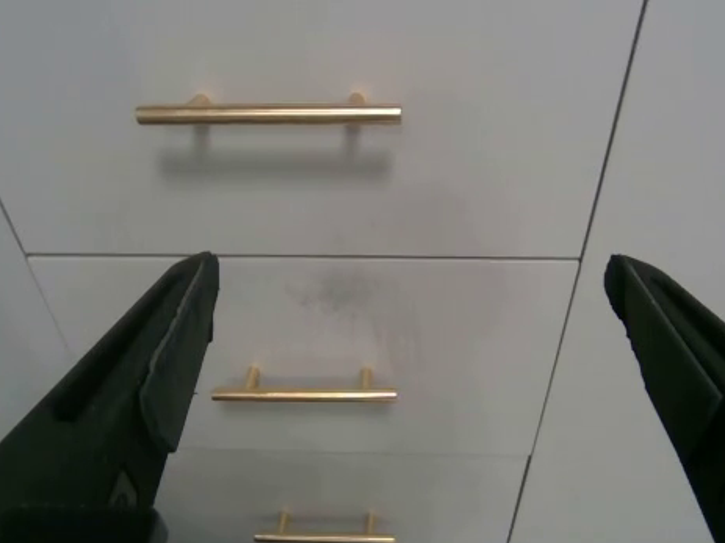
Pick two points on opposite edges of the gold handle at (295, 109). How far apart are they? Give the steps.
Real span: about 15.3 cm
Opposite edges: (137, 109), (400, 109)
Span in pixels = 400 - 137 = 263 px
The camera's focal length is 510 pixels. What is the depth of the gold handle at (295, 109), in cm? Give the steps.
Distance from the camera = focal length * real span / span in pixels = 510 * 15.3 / 263 = 29.7 cm
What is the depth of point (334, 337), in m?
0.434
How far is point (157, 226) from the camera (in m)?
0.369
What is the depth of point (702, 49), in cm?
30.5
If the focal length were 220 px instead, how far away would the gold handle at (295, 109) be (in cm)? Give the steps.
Distance from the camera = focal length * real span / span in pixels = 220 * 15.3 / 263 = 12.8 cm
